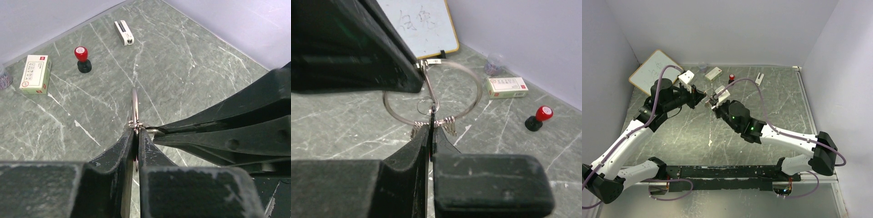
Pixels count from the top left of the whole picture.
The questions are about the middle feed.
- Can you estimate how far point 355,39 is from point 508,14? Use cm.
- about 57.7 cm
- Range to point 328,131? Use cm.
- about 42.7 cm
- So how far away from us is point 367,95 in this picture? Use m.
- about 0.501 m
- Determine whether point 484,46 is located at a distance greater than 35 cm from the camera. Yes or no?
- yes
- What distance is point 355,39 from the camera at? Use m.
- about 0.090 m
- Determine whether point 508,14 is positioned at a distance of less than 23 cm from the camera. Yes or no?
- no
